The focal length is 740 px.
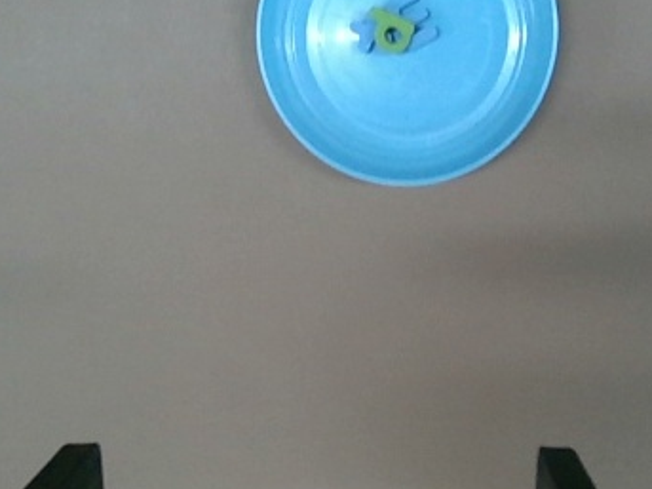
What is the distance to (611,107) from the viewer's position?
49.8cm

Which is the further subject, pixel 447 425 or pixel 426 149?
pixel 447 425

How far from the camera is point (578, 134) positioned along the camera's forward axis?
0.50m

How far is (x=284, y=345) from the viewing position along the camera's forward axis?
1.847 ft

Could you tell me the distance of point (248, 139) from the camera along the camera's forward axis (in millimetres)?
529

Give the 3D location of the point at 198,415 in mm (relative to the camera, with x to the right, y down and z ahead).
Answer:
(-98, 132, 584)

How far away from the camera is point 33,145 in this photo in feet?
1.79

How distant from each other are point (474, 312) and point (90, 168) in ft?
0.99

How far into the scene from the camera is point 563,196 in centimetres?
51.6

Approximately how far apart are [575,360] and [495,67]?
0.22 meters

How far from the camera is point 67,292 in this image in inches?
22.47

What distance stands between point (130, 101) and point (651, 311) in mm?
407

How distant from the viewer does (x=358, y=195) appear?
531mm

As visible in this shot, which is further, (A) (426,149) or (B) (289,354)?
(B) (289,354)

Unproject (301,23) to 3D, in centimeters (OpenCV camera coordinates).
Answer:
(-1.6, -15.0, 49.6)

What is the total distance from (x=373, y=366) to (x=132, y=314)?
18.7cm

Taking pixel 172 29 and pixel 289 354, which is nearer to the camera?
pixel 172 29

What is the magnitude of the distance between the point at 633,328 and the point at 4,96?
0.49 metres

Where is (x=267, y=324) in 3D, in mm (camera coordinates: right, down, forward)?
(-43, 59, 560)

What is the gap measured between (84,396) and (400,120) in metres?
0.33

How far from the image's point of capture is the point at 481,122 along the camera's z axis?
0.50 meters
